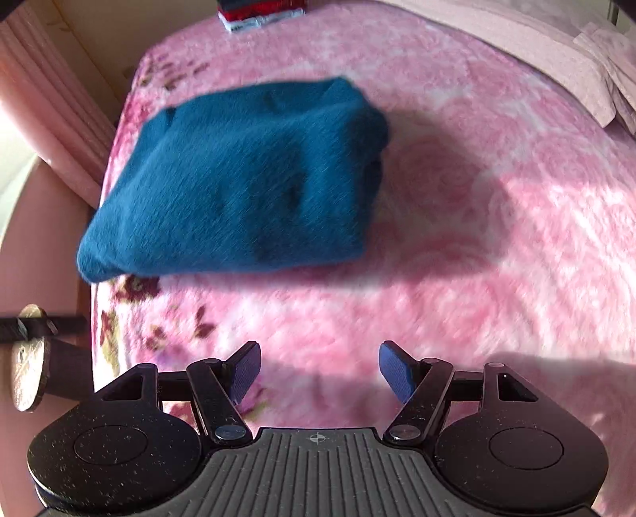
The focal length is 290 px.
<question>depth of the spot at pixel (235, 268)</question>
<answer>0.21 m</answer>
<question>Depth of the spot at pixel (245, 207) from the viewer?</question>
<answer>0.19 m</answer>
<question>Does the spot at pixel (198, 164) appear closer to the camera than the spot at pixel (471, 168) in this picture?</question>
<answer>yes</answer>
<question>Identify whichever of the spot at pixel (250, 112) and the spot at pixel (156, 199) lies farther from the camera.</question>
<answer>the spot at pixel (250, 112)</answer>
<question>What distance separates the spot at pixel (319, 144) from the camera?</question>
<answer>0.19 m</answer>
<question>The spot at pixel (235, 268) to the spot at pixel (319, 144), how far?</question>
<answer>0.11 m</answer>
